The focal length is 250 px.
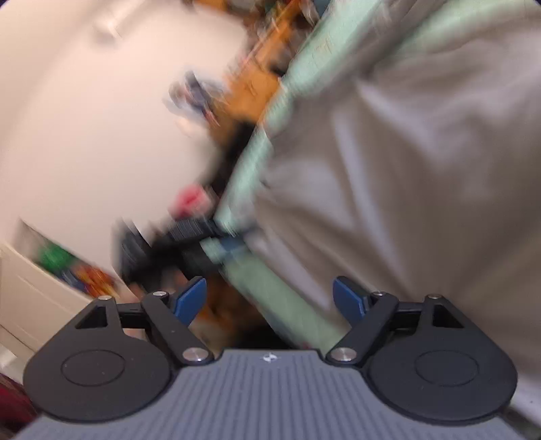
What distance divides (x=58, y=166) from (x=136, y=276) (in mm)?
1995

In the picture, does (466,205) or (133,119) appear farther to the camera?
(133,119)

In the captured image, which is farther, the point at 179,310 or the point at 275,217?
the point at 275,217

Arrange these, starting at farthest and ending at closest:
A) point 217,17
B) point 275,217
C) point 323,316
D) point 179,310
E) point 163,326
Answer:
point 217,17 > point 275,217 > point 323,316 > point 179,310 > point 163,326

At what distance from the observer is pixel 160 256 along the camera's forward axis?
0.970 ft

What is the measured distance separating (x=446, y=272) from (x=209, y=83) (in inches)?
86.11

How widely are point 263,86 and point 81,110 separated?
1.522 metres

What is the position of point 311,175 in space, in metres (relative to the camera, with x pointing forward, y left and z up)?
(0.252, -0.040, 0.046)

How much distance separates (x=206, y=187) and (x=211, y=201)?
0.473ft

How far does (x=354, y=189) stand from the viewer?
17.7 cm

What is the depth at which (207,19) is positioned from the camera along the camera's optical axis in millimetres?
1894

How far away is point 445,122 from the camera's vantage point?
0.114m

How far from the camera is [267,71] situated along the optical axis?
1.489 metres

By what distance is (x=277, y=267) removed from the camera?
0.231 meters

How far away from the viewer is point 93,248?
161.1cm

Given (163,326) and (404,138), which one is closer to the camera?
(163,326)

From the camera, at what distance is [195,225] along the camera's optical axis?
30.1 cm

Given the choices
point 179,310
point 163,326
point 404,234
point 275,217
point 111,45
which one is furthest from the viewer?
point 111,45

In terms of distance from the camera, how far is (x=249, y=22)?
2023mm

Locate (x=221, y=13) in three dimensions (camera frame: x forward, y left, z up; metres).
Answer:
(1.951, 0.525, 2.169)

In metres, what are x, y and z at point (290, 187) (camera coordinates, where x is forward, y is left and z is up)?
(0.281, -0.021, 0.037)

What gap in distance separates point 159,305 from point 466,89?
0.627ft

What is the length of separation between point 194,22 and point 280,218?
8.595ft
